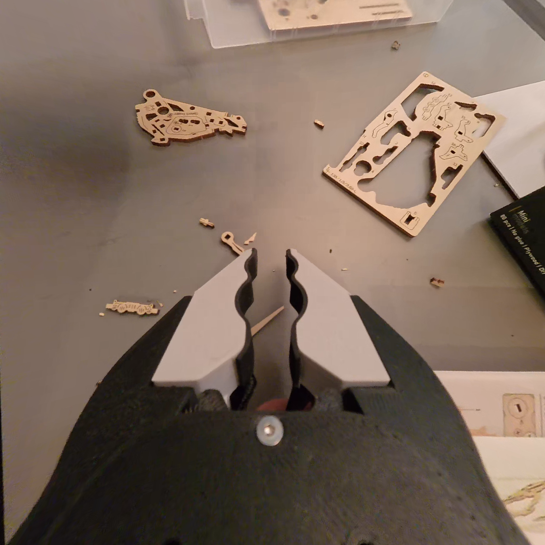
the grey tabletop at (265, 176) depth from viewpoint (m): 0.188
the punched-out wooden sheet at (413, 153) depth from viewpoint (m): 0.205
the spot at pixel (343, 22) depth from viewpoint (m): 0.241
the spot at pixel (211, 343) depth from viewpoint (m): 0.074
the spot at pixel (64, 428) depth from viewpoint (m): 0.128
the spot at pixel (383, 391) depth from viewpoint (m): 0.061
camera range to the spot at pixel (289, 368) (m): 0.145
